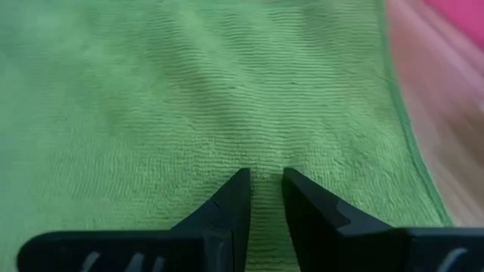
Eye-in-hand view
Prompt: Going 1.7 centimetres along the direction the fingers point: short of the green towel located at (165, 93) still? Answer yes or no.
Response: yes

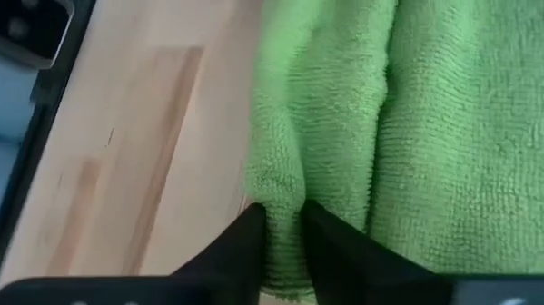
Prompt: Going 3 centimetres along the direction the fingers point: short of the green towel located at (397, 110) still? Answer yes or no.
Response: no

